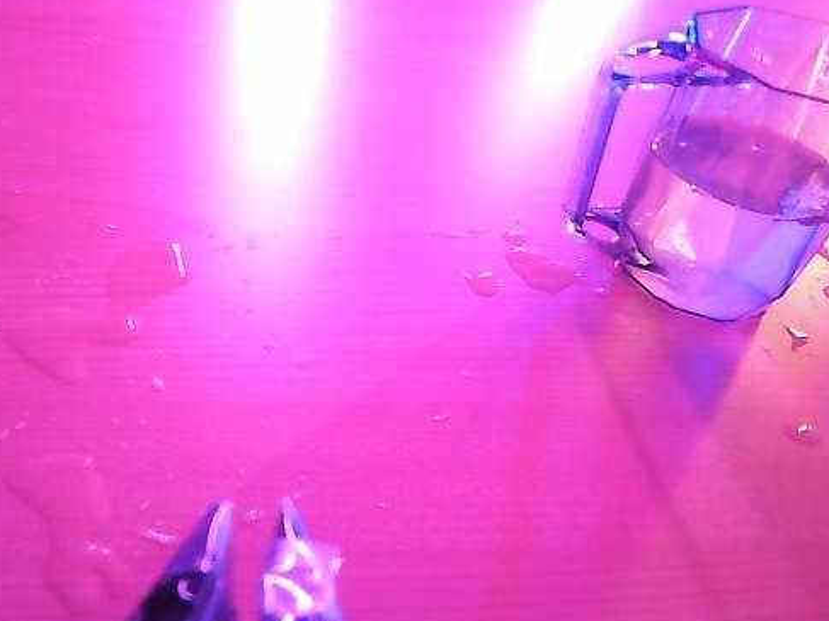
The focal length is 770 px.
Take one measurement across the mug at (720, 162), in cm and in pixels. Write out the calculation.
True size ~ 12.1 cm
Endpoints: (686, 310), (757, 7)
Apparent size = sqrt((757 - 686)**2 + (310 - 7)**2) = 311 px
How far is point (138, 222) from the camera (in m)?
0.325
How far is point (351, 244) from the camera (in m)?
0.328
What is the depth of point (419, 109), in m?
0.425
